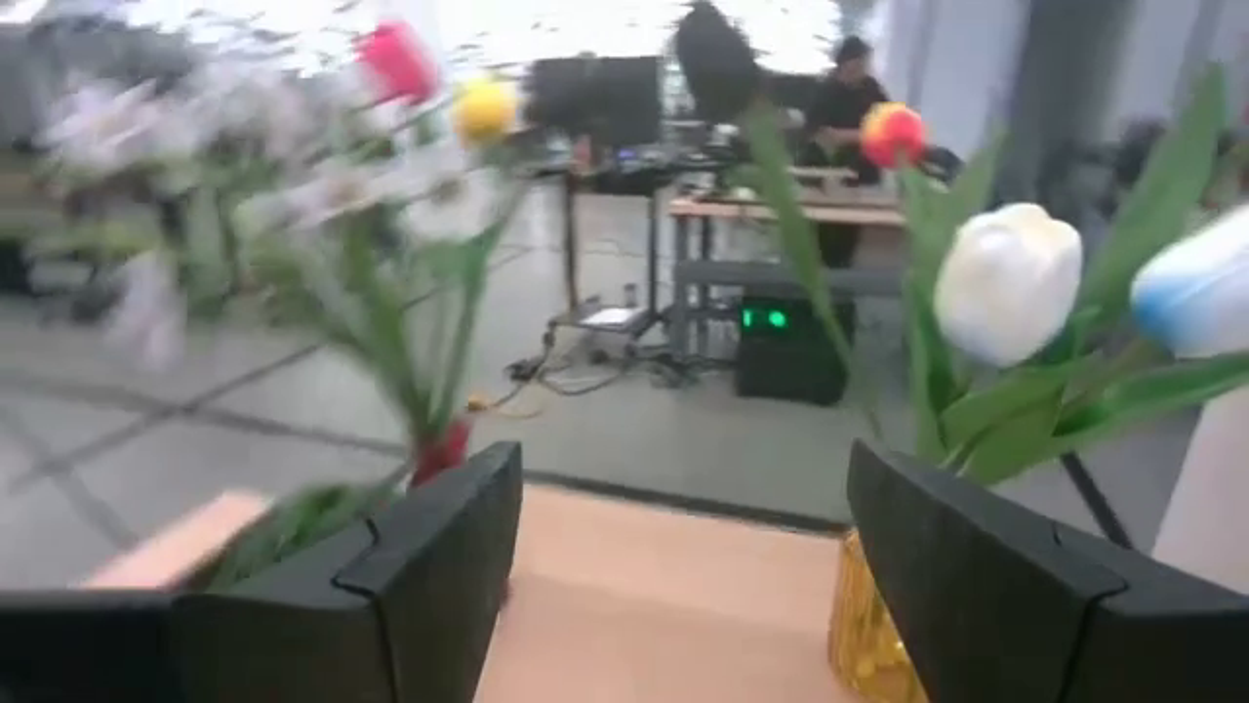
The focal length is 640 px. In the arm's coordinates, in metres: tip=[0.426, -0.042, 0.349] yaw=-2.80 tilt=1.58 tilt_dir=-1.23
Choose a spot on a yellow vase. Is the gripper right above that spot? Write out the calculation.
Yellow vase: at (873, 623)
Going straight down, the gripper lands: below the picture
Error right in the picture ≈ 0.103 m
Error up in the picture ≈ 0.144 m
Picture right, in the arm's axes = (cos(yaw), sin(yaw)) = (cos(-2.80), sin(-2.80)) = (-0.942, -0.335)
Picture up, in the arm's axes = (-sin(yaw), cos(yaw)) = (0.335, -0.942)
Move = error right × picture right + error up × picture up = 0.103 × (-0.942, -0.335) + 0.144 × (0.335, -0.942) = (-0.049, -0.170) m
New position = tip + move = (0.426, -0.042) + (-0.049, -0.170) = (0.377, -0.212) m
Distance to move = √((-0.049)² + (-0.170)²) = 0.177 m
Lined up (within 0.02 m)? 0.177 ≥ 0.02, so no
